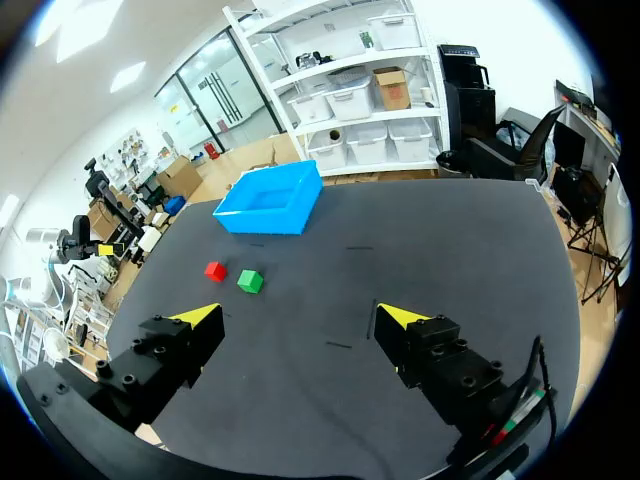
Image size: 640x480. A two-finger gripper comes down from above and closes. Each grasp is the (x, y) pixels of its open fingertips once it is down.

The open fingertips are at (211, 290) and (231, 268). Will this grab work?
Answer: No

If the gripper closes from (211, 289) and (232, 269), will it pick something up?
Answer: No

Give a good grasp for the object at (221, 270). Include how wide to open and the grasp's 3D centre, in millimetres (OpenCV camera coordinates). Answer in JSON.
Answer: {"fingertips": [[207, 283], [227, 263]], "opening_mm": 64, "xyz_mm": [-195, 87, 422]}

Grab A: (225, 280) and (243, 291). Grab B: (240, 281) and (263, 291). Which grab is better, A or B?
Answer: B

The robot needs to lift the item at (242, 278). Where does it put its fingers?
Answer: [[236, 293], [270, 272]]

